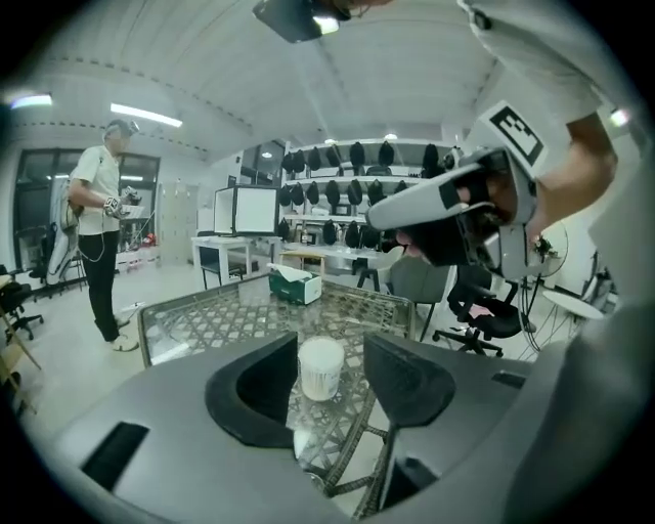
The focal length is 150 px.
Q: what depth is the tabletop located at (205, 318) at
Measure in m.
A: 0.323m
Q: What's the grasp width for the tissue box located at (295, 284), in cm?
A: 10.6cm
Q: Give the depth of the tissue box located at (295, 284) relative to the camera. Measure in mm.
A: 446mm
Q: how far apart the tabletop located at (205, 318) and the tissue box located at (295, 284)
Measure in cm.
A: 26.7cm
